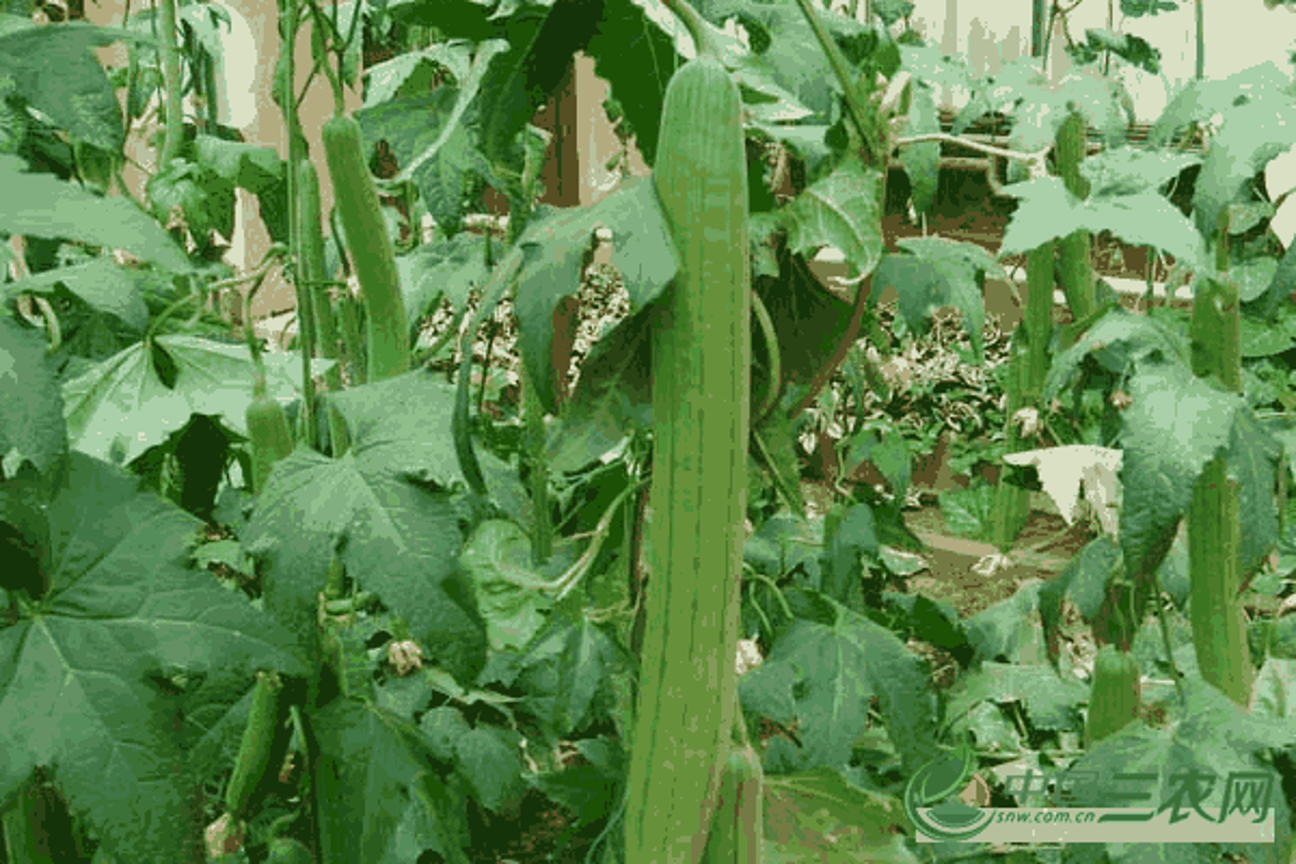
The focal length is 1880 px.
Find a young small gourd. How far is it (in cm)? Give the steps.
Position in the image: (255, 746)
Endpoints: (236, 817), (273, 672)
Apparent span = √((273 - 236)² + (817 - 672)²) = 150 px
Real span ≈ 10.9 cm
Depth = focal length × real span / apparent span = 1880 × 10.9 / 150 = 136.6 cm
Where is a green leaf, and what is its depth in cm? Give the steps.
Position in the image: (379, 519)
Endpoints: (344, 394), (461, 679)
Apparent span = √((461 - 344)² + (679 - 394)²) = 308 px
Real span ≈ 20.2 cm
Depth = focal length × real span / apparent span = 1880 × 20.2 / 308 = 123.3 cm
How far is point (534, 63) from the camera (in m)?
1.202
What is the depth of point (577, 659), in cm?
154.0
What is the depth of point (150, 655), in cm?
116.5
